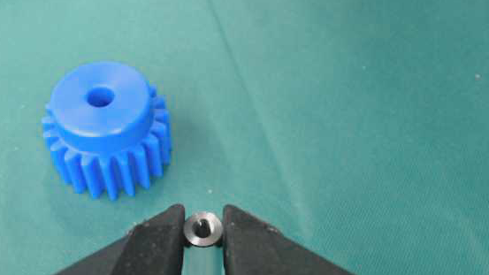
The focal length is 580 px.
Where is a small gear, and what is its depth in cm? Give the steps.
Position in the image: (106, 126)
Endpoints: (98, 63), (114, 199)
Size in the image = √((114 − 98)² + (199 − 63)²) = 137 px
Actual size ≈ 7.0 cm
Distance = focal length × actual size / size in the image = 580 × 7.0 / 137 = 29.6 cm
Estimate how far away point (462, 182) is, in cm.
30.1
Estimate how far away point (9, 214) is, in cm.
29.6
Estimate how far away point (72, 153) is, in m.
0.279
